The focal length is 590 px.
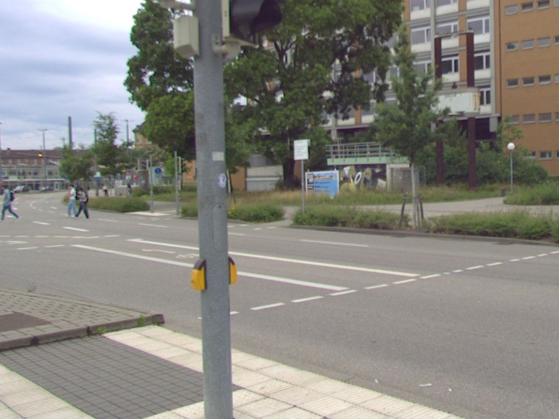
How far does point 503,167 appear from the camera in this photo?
139ft

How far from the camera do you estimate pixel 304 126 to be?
137ft

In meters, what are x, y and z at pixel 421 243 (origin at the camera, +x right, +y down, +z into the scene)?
(4.13, 1.00, 16.99)

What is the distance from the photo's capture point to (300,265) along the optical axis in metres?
12.7

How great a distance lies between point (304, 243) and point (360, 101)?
91.2 feet

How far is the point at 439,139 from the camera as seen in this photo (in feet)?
61.5

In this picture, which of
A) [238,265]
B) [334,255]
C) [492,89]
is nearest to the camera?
[238,265]

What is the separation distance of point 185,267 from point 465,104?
94.7ft

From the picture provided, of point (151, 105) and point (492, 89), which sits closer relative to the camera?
point (151, 105)

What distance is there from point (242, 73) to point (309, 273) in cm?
3138

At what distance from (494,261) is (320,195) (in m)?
23.5

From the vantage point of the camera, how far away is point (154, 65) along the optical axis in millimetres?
45395

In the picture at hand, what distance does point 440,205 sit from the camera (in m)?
32.3

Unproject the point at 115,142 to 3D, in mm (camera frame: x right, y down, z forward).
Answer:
(-11483, -4681, 44754)

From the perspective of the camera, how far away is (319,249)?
16156 mm

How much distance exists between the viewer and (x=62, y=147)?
76.8 m

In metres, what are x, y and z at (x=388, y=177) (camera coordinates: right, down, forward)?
(6.51, -1.88, 35.13)

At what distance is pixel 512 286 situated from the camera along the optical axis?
9125mm

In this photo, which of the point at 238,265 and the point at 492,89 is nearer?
the point at 238,265

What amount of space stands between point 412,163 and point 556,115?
1628 inches

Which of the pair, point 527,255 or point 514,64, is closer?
point 527,255

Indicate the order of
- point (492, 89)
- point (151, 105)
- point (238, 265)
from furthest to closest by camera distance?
point (492, 89)
point (151, 105)
point (238, 265)

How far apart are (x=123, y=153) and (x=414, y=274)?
36.8 m
